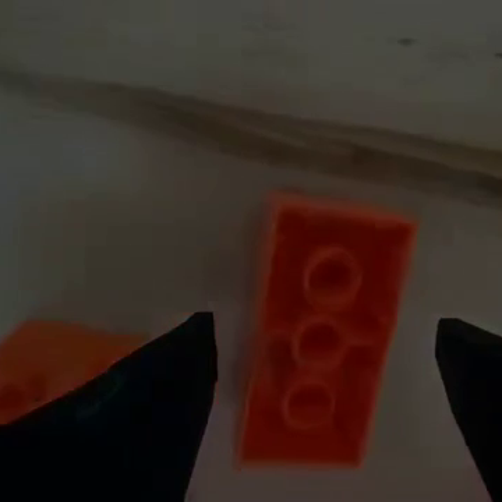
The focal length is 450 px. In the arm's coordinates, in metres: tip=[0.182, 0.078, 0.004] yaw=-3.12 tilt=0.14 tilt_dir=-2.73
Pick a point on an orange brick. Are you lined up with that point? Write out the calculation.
Orange brick: pixel (325, 331)
Where the gripper would land: (332, 330)
Offset right in the picture ~ -0.003 m
Offset up in the picture ~ 0.003 m
Picture right, in the arm's axes = (cos(yaw), sin(yaw)) = (cos(-3.12), sin(-3.12)) = (-1.000, -0.022)
Picture up, in the arm's axes = (-sin(yaw), cos(yaw)) = (0.022, -1.000)
Move = offset right * picture right + offset up * picture up = -0.003 * (-1.000, -0.022) + 0.003 * (0.022, -1.000) = (0.003, -0.003) m
Goal = tip + move = (0.182, 0.078) + (0.003, -0.003) = (0.185, 0.075) m
Length of the move = sqrt(0.003**2 + (-0.003)**2) = 0.004 m
Lined up (within 0.02 m)? 0.004 < 0.02, so yes
